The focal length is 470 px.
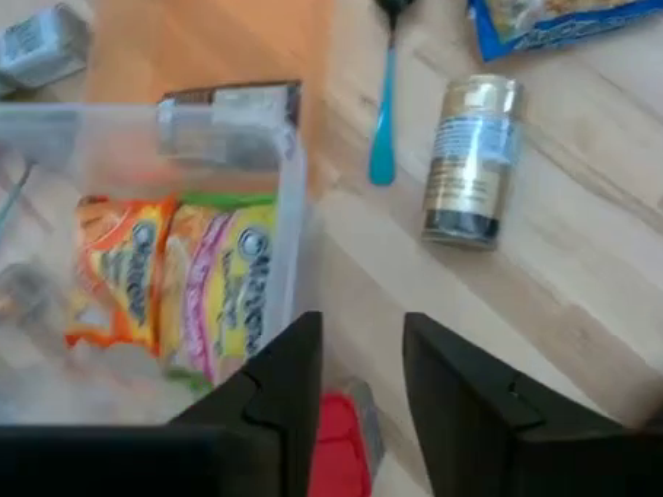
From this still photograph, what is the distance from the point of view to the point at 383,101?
1.270 ft

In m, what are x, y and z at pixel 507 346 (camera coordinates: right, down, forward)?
(0.129, 0.072, 0.350)

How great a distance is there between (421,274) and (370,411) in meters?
0.109

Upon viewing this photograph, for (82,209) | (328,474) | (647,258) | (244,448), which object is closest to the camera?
(244,448)

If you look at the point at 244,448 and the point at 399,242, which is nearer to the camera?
the point at 244,448

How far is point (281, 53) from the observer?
416 millimetres

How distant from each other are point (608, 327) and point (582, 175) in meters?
0.111

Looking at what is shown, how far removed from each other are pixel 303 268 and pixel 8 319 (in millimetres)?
277

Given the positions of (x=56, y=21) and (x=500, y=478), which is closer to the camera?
(x=500, y=478)

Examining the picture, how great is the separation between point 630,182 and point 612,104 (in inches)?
2.40

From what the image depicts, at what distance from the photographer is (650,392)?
32.8 centimetres

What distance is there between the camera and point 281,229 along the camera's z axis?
0.242m

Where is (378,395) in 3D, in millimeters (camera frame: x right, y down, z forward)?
(35, 113, 364)

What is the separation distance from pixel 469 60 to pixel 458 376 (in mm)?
363

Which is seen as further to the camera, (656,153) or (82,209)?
(82,209)

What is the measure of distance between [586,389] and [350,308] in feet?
0.582

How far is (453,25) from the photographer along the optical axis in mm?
388

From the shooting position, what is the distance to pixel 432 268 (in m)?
0.368

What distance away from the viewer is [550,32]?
345mm

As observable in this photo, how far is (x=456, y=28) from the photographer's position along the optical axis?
38.7 cm

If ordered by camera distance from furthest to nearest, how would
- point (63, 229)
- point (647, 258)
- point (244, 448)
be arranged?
point (63, 229), point (647, 258), point (244, 448)

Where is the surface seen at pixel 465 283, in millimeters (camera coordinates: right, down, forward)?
(101, 26, 362)

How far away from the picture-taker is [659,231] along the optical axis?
1.113 ft
